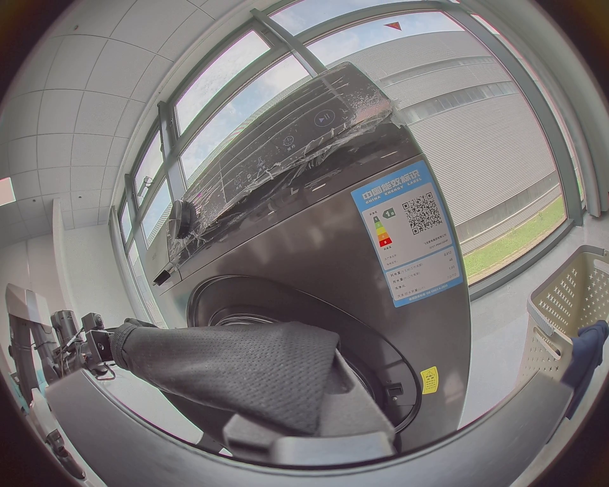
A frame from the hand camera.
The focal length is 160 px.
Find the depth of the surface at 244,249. 18.2 cm.
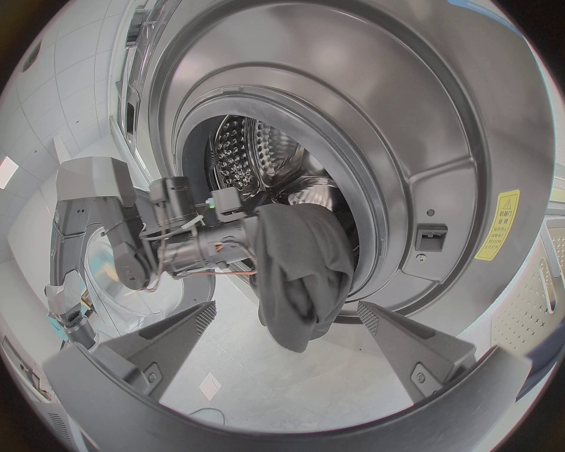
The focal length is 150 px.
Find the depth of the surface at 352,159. 8.2 cm.
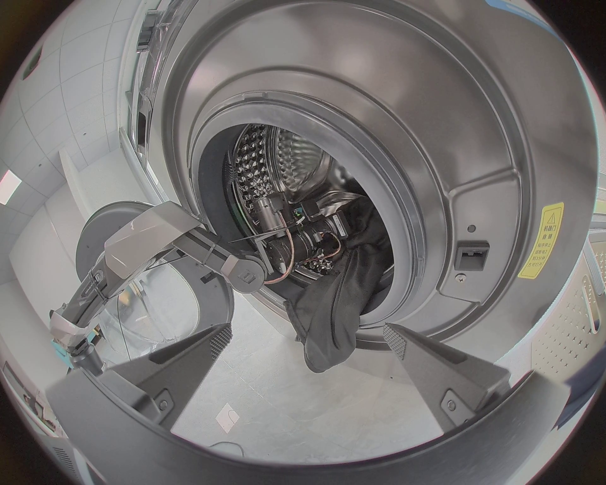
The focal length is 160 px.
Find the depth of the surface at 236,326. 72.8 cm.
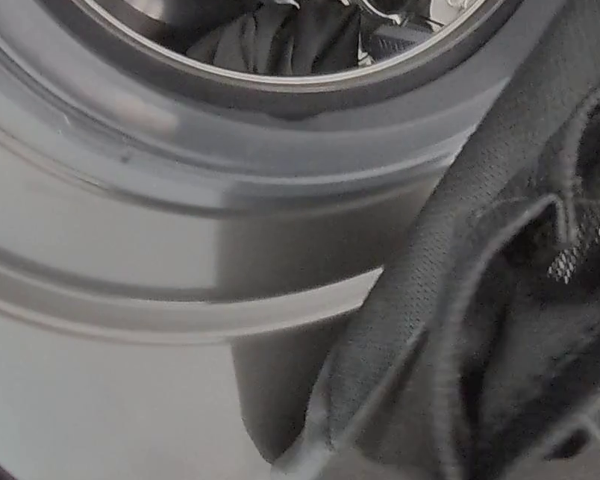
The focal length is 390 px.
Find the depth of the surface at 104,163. 12.0 cm.
